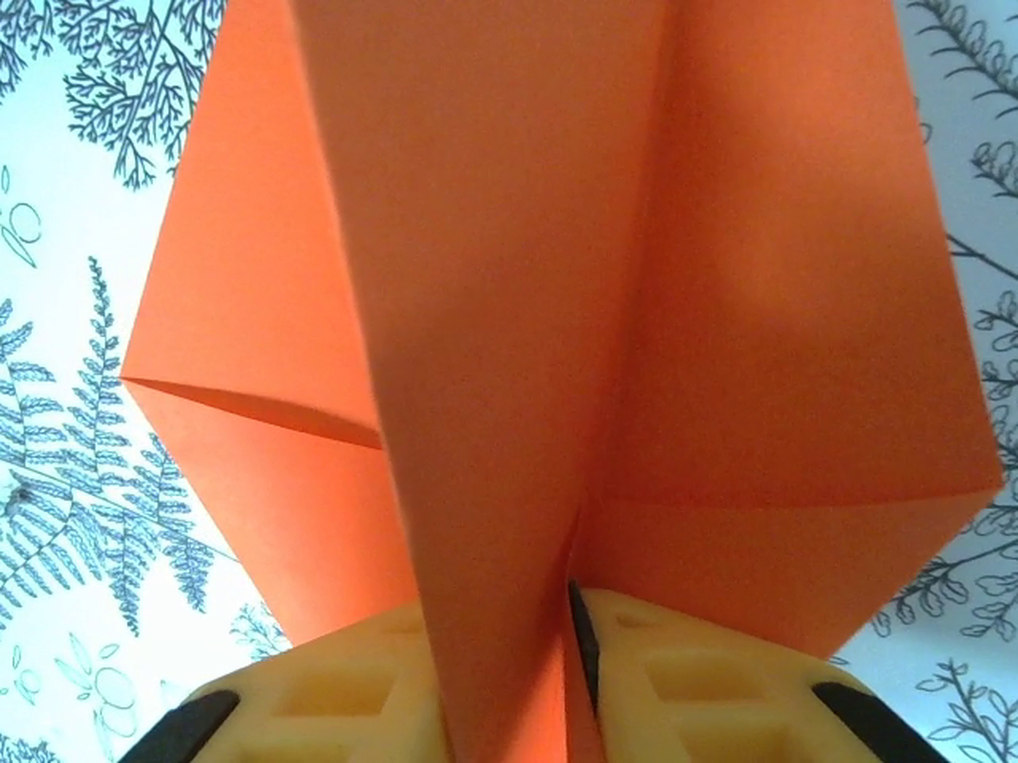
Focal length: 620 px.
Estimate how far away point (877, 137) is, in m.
0.076
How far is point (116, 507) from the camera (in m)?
0.125
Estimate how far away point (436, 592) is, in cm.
6.3
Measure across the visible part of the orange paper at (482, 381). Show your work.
Physical size ≈ 11.6 cm
Edge pixels: (128, 381), (977, 381)
Apparent size = 977 − 128 = 849 px
